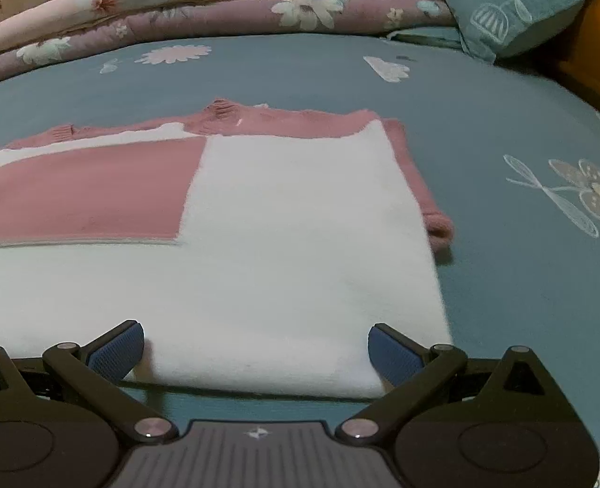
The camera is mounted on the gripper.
### What depth does the camera see the spot at (x=334, y=295) at, in centimetres? Round it.
It's about 16 cm away.

### What's the straight distance from the spot at (x=103, y=29) over to the spot at (x=334, y=295), in centimetres? Round it.
Roughly 89 cm.

### Could you estimate how far the spot at (x=488, y=5) is from the camera, in centimetres? Round it.
The spot at (x=488, y=5) sits about 56 cm away.

